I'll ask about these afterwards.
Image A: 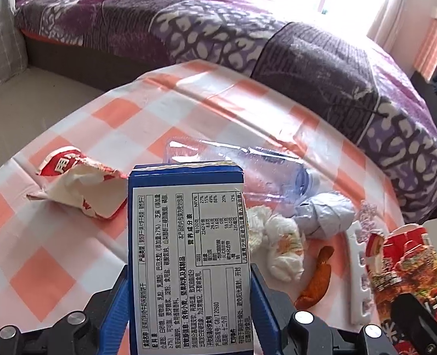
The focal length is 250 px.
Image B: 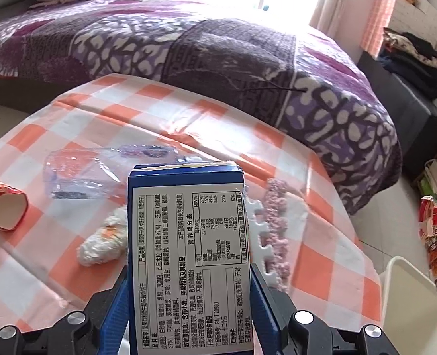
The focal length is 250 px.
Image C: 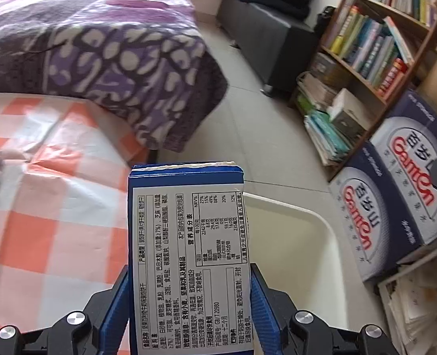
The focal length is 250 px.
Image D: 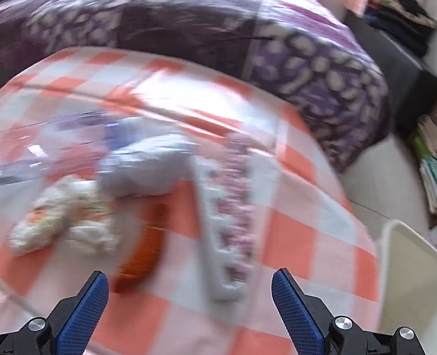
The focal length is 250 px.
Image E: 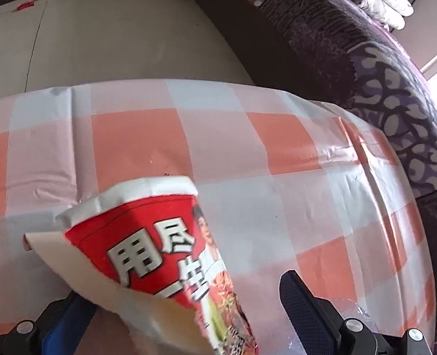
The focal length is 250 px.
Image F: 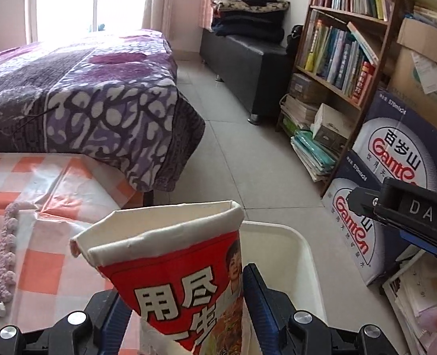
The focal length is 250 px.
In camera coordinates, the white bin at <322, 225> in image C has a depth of 31 cm.
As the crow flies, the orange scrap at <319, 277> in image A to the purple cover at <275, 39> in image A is 48 cm.
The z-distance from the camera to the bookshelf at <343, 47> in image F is 78 cm.
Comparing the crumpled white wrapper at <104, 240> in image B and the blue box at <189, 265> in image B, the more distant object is the crumpled white wrapper.
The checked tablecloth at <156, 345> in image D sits 15 cm from the camera.
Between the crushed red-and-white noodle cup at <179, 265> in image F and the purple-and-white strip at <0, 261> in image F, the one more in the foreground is the crushed red-and-white noodle cup.
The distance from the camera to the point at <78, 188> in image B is 26 cm.
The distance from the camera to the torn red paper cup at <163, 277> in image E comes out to 7 cm.
